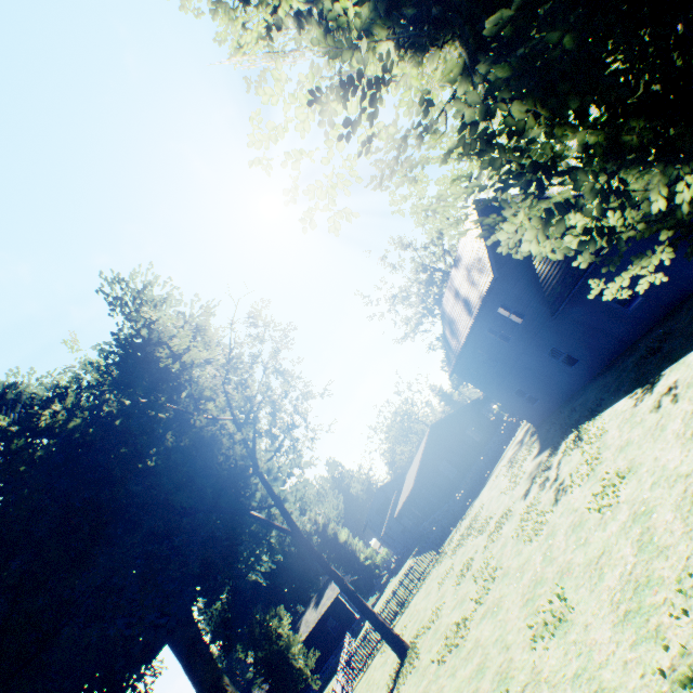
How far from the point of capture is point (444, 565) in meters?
21.5

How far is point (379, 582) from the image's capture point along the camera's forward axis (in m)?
48.1

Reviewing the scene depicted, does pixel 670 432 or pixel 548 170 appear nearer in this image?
pixel 548 170

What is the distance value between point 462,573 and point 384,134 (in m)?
19.0

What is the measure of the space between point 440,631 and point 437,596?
4.58 meters

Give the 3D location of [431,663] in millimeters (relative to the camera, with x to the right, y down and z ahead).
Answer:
(2992, 11147, 12195)

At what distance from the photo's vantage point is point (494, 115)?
1.54m

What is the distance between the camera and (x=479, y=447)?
3594cm

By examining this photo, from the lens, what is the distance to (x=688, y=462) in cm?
669

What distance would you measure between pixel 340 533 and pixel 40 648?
1929 inches

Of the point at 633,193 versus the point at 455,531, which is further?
the point at 455,531

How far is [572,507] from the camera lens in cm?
1014

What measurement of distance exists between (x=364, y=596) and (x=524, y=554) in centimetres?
5056

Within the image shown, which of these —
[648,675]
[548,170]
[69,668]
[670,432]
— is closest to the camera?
[548,170]

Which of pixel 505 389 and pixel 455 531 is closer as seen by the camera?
pixel 505 389

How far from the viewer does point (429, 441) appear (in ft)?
120

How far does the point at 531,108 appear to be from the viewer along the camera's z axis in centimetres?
157

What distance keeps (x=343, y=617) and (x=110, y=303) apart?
42834 mm

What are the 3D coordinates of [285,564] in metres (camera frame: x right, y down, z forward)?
(-9.87, 35.20, 55.91)

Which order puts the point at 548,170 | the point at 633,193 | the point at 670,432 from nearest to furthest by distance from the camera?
the point at 548,170
the point at 633,193
the point at 670,432

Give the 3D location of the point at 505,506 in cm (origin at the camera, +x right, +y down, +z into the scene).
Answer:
(801, 807, 1750)

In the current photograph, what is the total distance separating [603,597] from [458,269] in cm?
2194

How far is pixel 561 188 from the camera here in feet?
55.8
